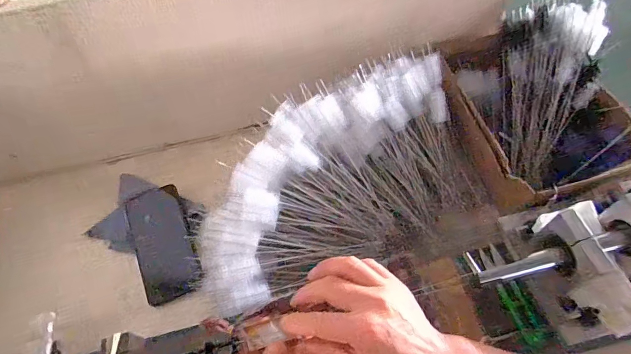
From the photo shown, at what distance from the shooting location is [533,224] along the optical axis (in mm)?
437

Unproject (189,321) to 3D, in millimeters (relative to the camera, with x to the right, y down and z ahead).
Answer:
(-162, 186, 490)

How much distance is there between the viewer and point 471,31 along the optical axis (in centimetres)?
60.2

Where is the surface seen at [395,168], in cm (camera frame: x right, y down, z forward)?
(10.7, -1.2, 51.1)

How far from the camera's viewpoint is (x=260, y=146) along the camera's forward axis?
42.6cm

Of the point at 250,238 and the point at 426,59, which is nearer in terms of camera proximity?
the point at 250,238

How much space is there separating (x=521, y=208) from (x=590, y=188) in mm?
96

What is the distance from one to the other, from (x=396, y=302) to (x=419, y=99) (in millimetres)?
303

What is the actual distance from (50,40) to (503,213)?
61.0 centimetres

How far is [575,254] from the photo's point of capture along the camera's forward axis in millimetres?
348

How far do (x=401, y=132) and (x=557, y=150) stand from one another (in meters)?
0.23

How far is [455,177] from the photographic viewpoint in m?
0.53

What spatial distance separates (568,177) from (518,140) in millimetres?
83

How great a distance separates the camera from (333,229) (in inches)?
18.77

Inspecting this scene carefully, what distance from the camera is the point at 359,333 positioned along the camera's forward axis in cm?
28.3

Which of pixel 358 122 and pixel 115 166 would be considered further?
pixel 115 166

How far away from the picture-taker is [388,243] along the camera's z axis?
1.635 feet

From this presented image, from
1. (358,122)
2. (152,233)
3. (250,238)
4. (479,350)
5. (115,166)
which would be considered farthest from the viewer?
(115,166)

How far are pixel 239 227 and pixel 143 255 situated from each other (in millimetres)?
196

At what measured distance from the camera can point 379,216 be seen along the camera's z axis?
1.635 ft

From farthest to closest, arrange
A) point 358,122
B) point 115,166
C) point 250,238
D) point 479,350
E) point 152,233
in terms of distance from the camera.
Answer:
point 115,166
point 152,233
point 358,122
point 250,238
point 479,350

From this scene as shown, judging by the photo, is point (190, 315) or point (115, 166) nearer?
point (190, 315)

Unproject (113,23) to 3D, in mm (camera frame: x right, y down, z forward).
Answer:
(-250, -189, 470)
